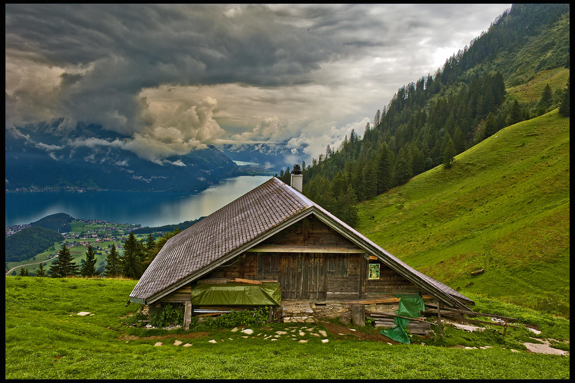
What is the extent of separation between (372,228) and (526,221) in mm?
29896

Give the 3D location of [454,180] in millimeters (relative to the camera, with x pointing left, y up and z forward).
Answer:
(-40569, 2595, 71938)

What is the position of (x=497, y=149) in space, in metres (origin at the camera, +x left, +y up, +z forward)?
(-52.23, 10.36, 73.75)

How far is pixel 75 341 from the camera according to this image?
404 inches

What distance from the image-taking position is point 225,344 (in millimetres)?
11016

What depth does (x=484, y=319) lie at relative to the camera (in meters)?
16.8

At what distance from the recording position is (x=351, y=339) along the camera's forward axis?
12016 mm

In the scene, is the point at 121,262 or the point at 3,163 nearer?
the point at 3,163

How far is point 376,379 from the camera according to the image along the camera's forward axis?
823 cm

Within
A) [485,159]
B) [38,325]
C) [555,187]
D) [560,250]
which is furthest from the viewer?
[485,159]

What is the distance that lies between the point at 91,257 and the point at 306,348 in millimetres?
46846

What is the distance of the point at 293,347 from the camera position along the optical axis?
10867mm

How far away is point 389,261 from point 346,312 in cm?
310

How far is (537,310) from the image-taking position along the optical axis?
21.4 m

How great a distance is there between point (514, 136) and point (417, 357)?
85807 mm

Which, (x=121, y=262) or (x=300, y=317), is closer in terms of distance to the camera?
(x=300, y=317)

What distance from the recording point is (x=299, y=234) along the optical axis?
44.8 feet

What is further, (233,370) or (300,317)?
(300,317)

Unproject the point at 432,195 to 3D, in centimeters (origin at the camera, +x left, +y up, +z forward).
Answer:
(-3380, -105, 6900)

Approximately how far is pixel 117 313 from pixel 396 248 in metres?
43.4

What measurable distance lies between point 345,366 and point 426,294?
22.2 feet

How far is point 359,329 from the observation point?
13031mm

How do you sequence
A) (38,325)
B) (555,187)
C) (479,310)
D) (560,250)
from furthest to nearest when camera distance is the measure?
1. (555,187)
2. (560,250)
3. (479,310)
4. (38,325)
